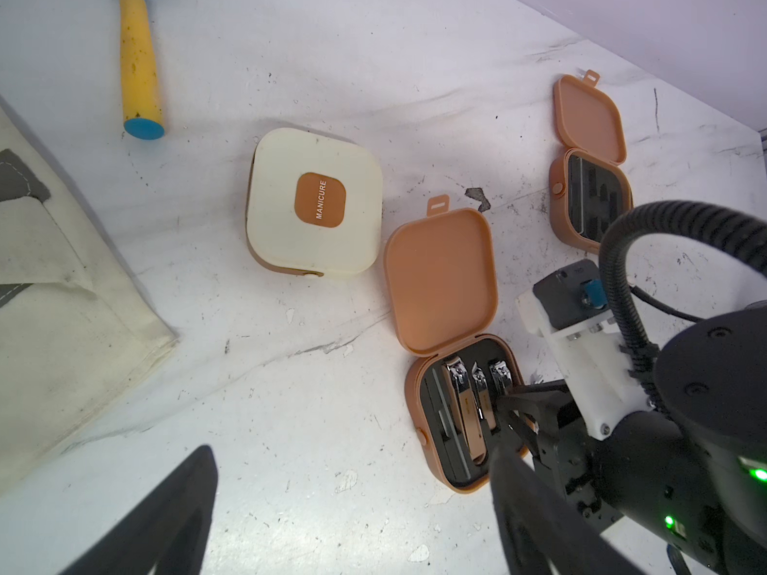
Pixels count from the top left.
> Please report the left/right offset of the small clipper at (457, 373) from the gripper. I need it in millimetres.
right by 86
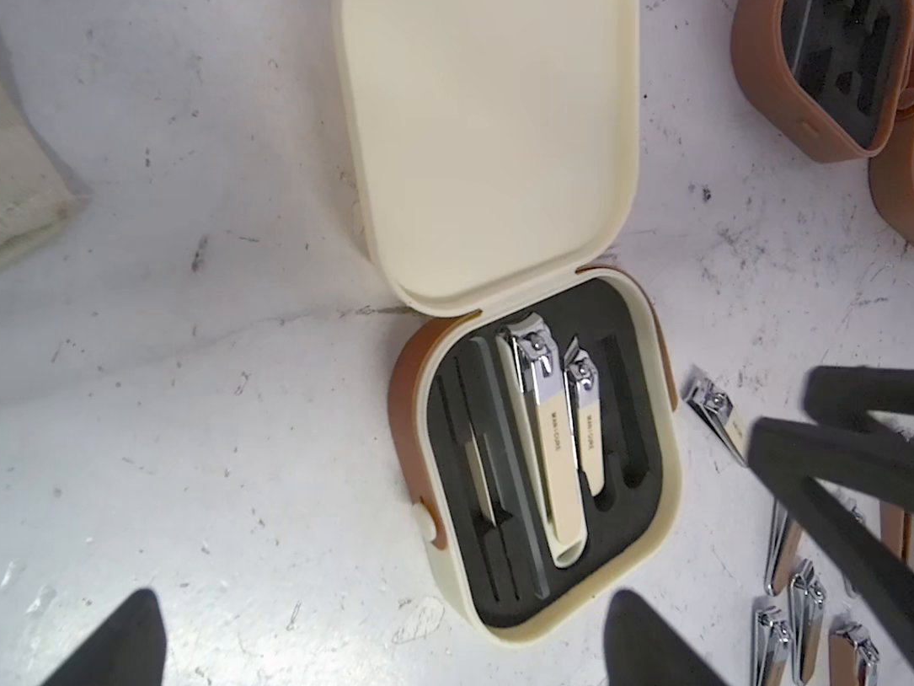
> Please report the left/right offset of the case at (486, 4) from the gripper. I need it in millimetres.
right by 28
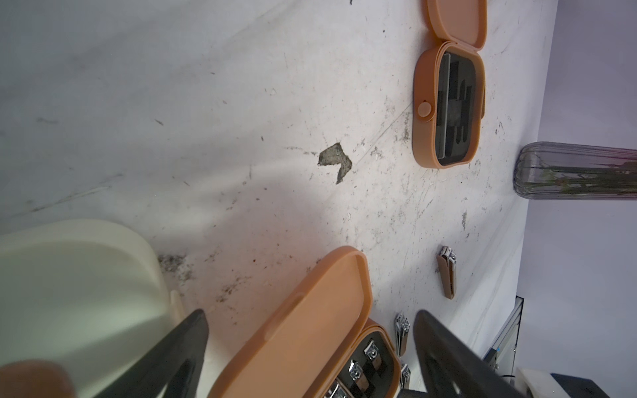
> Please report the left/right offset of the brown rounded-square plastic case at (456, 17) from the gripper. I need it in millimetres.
right by 139
